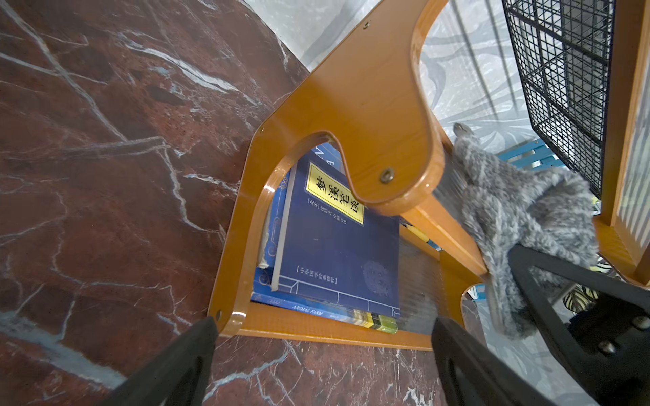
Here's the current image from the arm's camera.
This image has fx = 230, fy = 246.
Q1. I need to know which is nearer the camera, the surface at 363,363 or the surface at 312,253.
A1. surface at 312,253

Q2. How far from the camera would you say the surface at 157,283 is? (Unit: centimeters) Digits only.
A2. 15.2

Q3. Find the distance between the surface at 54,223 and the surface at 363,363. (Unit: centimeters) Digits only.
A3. 29.5

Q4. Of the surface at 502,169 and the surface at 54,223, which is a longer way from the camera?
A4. surface at 502,169

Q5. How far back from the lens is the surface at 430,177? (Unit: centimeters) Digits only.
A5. 8.5

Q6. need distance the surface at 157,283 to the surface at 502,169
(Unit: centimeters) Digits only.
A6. 26.9

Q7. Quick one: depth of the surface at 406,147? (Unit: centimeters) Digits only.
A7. 9.4

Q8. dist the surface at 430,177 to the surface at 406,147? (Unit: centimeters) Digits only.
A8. 1.6

